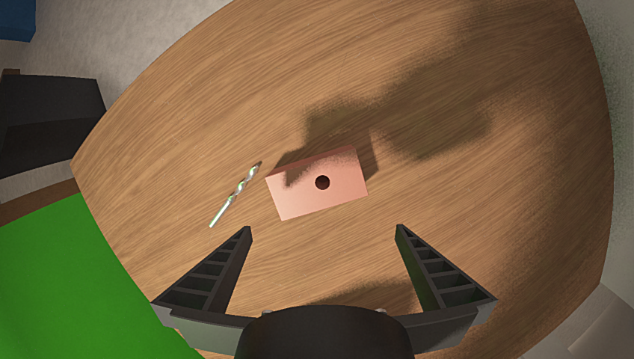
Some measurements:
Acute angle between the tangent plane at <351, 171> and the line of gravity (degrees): 90
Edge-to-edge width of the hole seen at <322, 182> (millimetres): 12
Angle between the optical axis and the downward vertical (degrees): 14
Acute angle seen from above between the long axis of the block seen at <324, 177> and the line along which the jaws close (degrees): 17
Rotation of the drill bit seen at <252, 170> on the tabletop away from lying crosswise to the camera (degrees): 48
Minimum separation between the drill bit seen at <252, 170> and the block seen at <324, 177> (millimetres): 12
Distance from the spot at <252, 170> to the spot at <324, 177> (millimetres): 67
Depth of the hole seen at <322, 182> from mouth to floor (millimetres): 24
